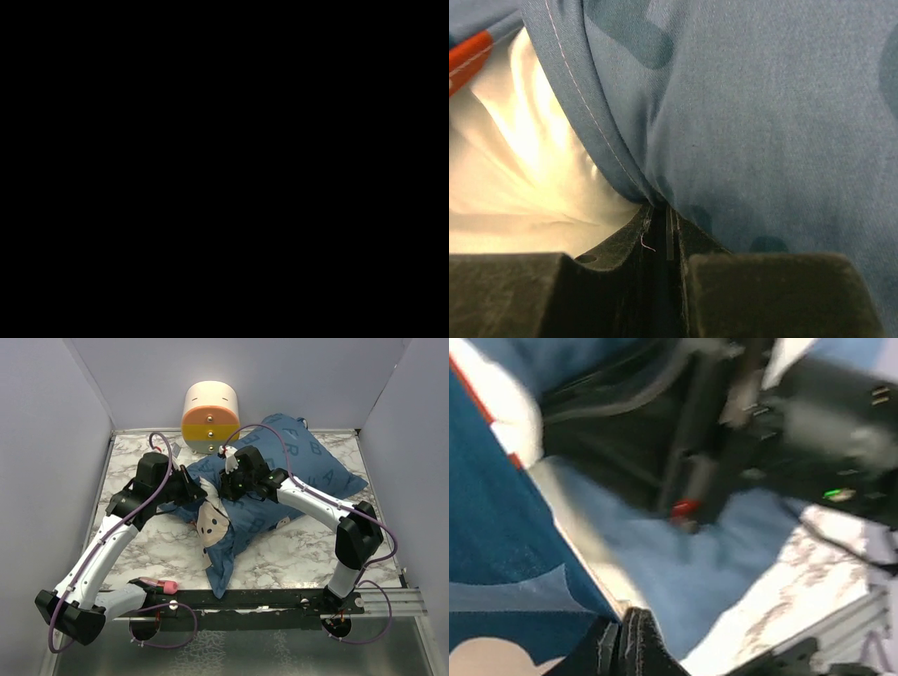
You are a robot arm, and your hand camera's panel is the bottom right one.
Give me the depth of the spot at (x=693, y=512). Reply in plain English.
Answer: It's 21.8 cm away.
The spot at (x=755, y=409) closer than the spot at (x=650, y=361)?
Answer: yes
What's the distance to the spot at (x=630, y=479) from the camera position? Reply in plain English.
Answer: 22.4 cm from the camera.
